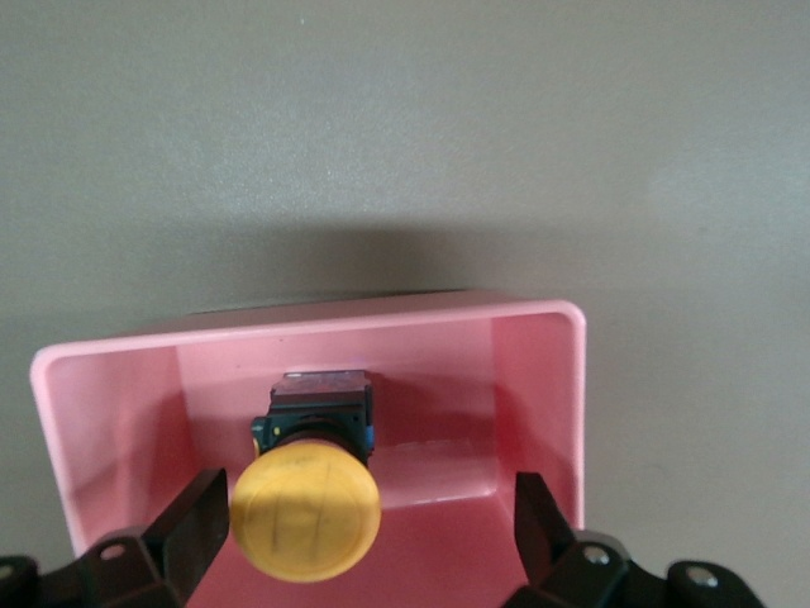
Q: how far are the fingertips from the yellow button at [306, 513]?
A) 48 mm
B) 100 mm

A

